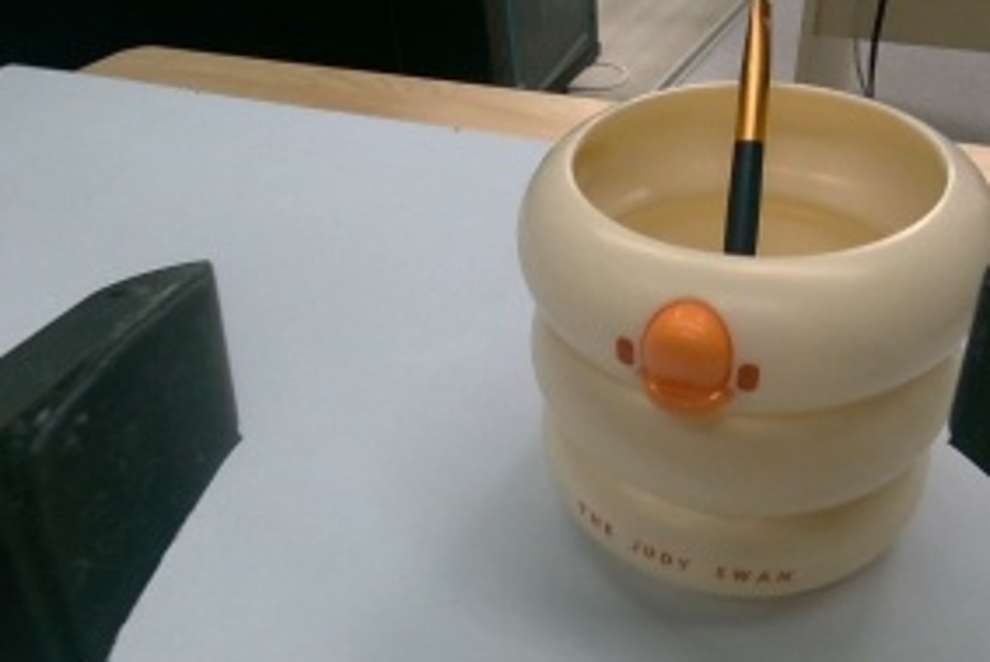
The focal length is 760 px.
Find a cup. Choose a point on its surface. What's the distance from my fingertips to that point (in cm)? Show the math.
Where the fingertips would meet: at (611, 362), depth ~ 11.2 cm
Cup: at (757, 334), depth ~ 13.2 cm
Ahead = object depth - fingertip depth = 13.2 - 11.2 = 2.0 cm
Right of the fingertips ~ 2.7 cm
Down from the fingertips ~ -0.4 cm
Straight-line distance = sqrt(ahead**2 + right**2 + down**2) = sqrt(2.0**2 + 2.7**2 + (-0.4)**2) = 3.4 cm
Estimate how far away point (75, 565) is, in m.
0.063
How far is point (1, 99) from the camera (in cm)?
51.4
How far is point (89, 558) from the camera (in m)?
0.065
